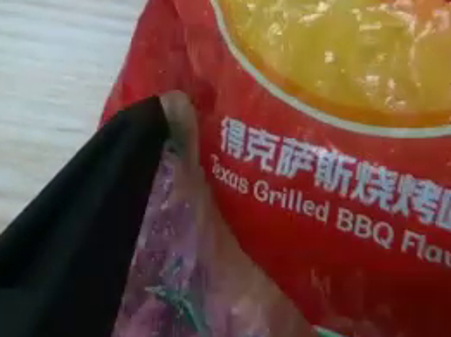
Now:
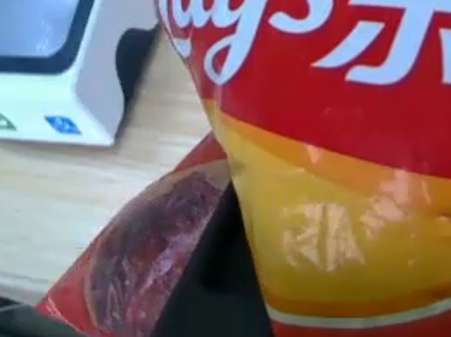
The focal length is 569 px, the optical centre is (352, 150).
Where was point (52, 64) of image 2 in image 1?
out of view
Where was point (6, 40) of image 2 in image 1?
out of view
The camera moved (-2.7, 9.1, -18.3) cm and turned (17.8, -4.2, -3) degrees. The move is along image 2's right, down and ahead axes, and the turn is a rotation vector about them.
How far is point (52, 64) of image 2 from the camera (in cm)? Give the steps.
Same point in image 1: out of view, so can't triangulate
Estimated depth ~ 31.0 cm
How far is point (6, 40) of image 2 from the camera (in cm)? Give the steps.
Same point in image 1: out of view, so can't triangulate
Estimated depth ~ 32.4 cm
